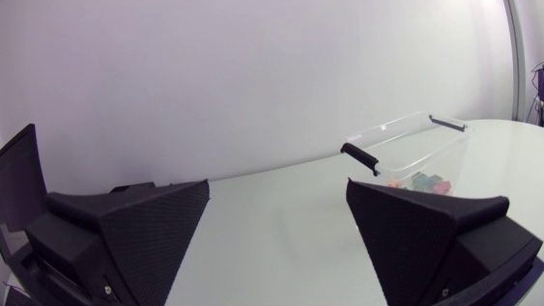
Distance of the container at [423, 141] from the lens? Report lengths in centimeters. Answer in JSON. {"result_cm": 48.9}
Report the depth value at pixel [259, 177]. Report lengths in centimeters. Answer in JSON. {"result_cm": 76.8}
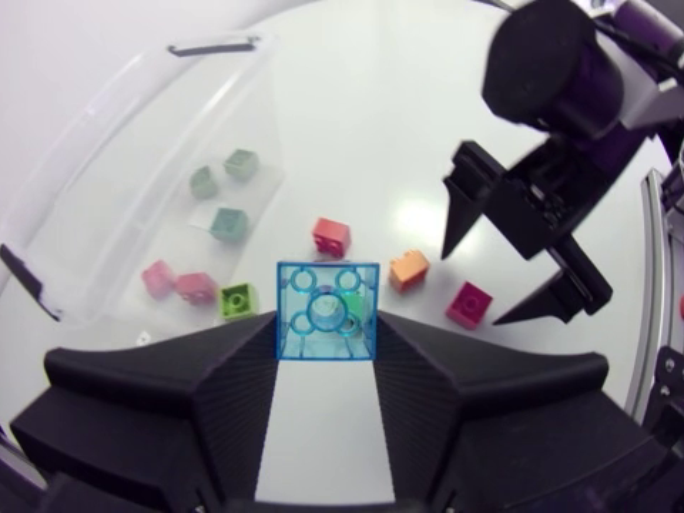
Distance of the container at [97, 170] from the lens? Report lengths in centimeters. Answer in JSON. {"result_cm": 26.0}
Report the depth value at the lime brick at [237, 298]. Report lengths in centimeters. Answer in JSON. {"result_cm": 29.6}
